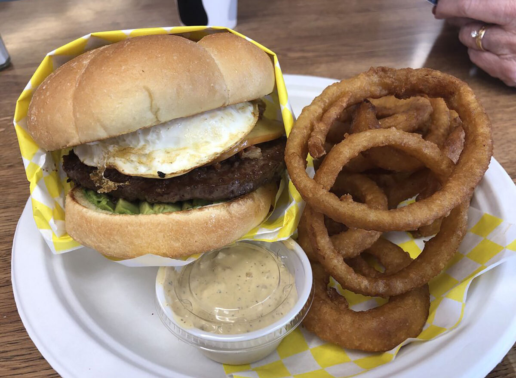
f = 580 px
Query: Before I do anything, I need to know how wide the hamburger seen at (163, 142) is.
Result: around 11.6 centimeters
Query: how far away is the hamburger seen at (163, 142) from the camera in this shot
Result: around 27.4 centimeters
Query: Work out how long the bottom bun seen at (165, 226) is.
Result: around 9.3 centimeters
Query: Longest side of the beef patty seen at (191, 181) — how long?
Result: around 10.0 centimeters
